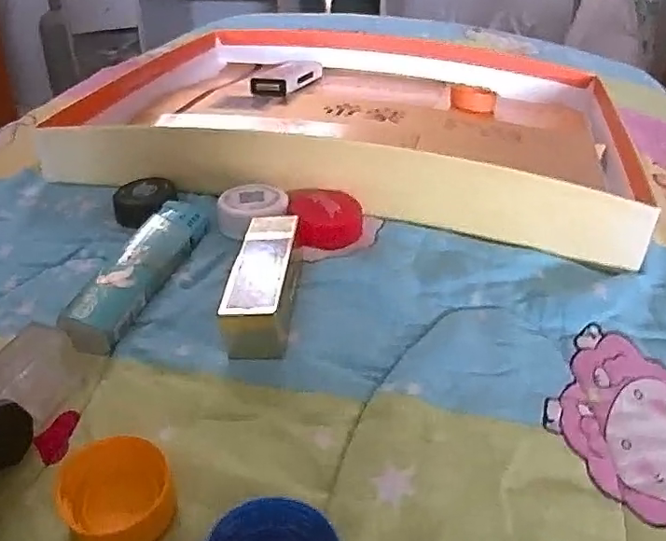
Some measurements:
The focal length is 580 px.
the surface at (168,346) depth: 18.2 cm
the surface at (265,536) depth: 12.0 cm
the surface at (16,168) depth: 30.9 cm
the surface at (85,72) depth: 204.9 cm
